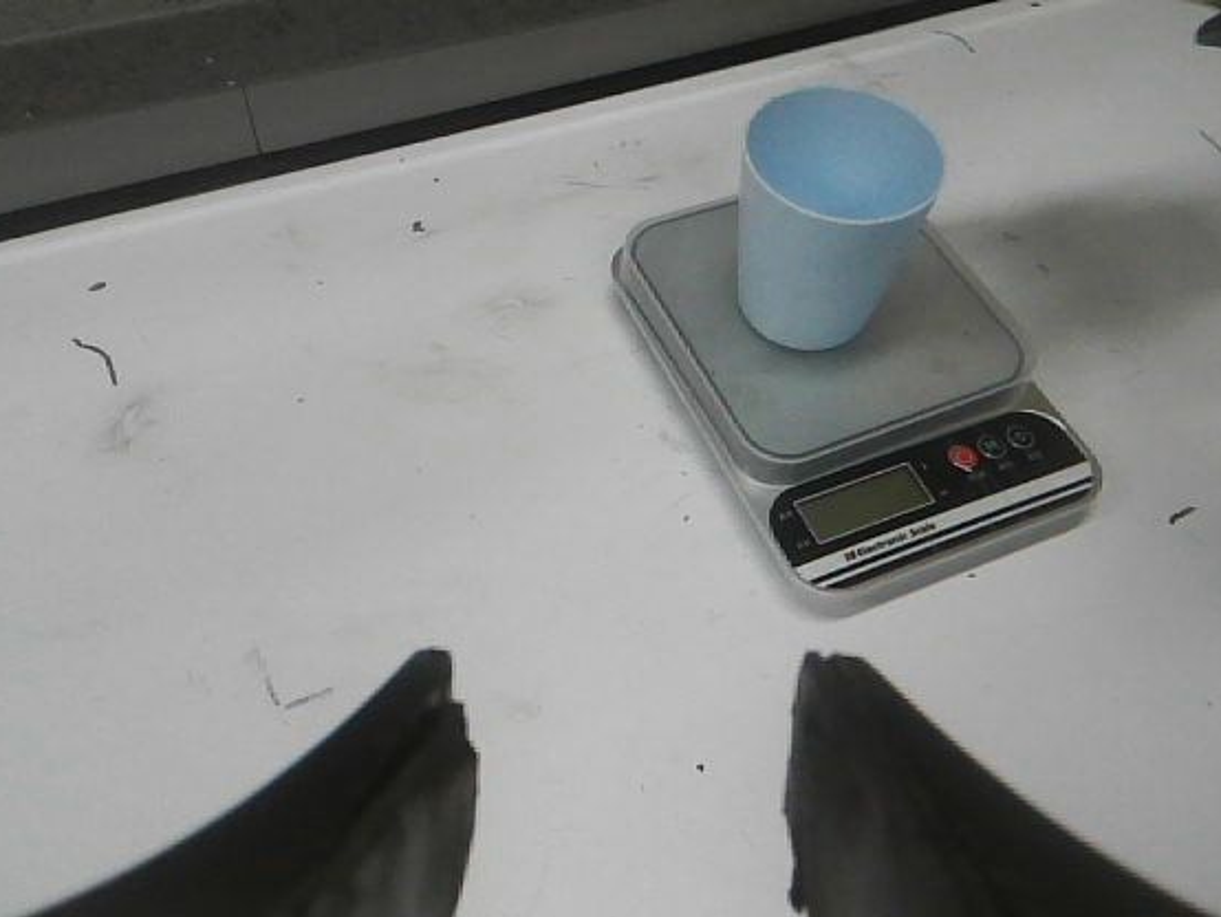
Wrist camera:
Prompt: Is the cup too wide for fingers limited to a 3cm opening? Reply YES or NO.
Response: YES

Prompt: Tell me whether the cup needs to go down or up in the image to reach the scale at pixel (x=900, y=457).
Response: down

